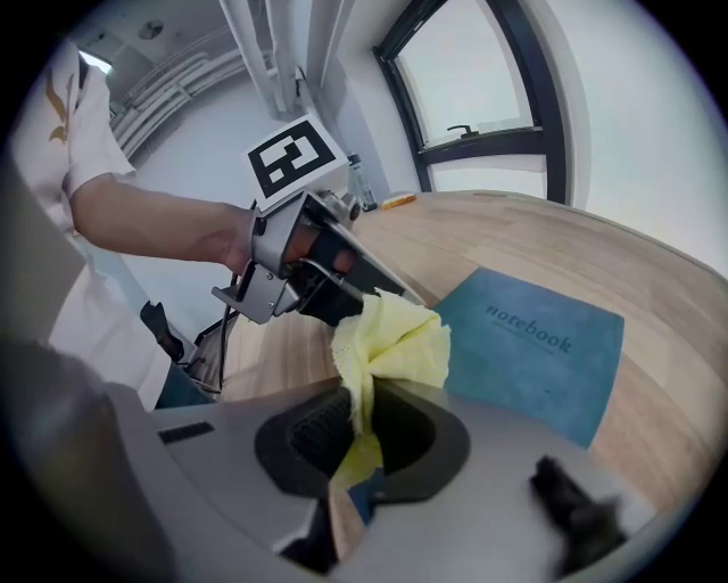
Operator: From the camera's point of view, which is nearer: the surface at (489, 354) or the surface at (499, 223)?
Robot: The surface at (489, 354) sits closer.
Operator: Estimate the distance from the camera to the crumpled pale-yellow cloth. Measure in inches.
Robot: 4.2 in, roughly.
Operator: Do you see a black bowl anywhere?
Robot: Nope
